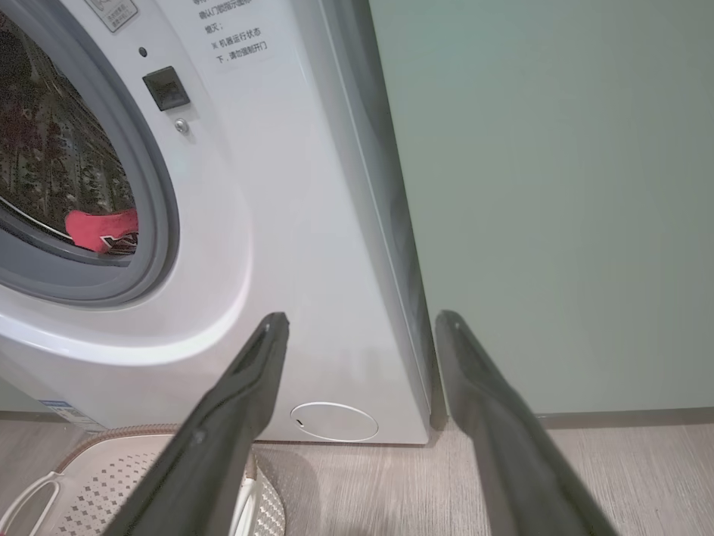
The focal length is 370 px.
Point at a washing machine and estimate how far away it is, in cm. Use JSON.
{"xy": [175, 107], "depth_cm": 24.1}
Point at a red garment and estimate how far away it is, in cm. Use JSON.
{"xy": [105, 234], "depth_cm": 43.3}
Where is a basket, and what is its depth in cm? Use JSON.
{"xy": [91, 481], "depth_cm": 50.8}
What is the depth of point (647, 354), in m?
0.347
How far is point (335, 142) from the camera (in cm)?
23.0
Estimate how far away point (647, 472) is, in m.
0.443
